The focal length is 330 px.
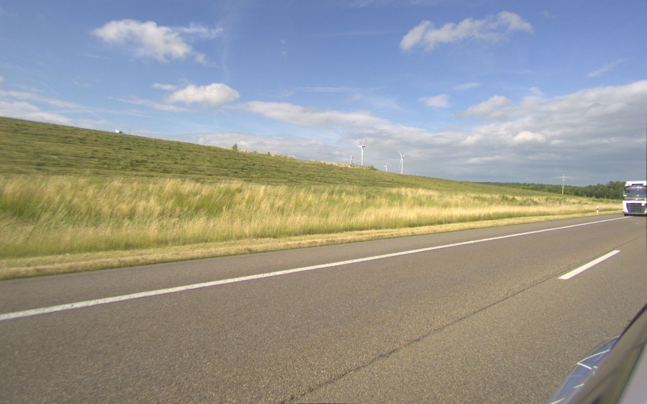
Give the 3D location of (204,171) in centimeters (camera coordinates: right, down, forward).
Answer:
(-1325, -295, 3861)

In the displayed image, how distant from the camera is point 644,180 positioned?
38010 mm

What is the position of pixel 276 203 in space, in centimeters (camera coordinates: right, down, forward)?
(-311, 40, 2411)

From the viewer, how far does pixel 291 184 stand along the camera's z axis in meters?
39.3

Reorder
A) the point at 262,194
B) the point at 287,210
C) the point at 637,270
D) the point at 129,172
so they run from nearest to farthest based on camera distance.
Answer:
the point at 637,270 → the point at 287,210 → the point at 262,194 → the point at 129,172

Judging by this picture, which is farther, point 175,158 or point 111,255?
point 175,158

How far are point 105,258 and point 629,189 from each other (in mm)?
50464

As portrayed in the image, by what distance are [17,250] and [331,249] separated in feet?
28.3

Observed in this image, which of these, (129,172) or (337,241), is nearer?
(337,241)

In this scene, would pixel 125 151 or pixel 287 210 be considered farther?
pixel 125 151

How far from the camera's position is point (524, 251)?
9709mm

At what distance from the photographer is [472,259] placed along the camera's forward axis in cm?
849

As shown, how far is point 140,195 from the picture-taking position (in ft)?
67.9

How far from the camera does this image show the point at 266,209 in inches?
783

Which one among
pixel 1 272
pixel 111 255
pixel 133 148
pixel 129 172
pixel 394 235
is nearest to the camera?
pixel 1 272

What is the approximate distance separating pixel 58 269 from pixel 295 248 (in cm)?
593

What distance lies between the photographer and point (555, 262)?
26.4ft

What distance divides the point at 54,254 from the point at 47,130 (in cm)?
5440

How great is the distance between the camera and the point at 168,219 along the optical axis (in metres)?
15.6

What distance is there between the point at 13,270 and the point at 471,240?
12.9m

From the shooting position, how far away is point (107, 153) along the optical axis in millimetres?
38458

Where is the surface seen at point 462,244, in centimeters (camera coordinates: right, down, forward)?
(483, 152, 1128)

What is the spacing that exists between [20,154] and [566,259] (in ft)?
126
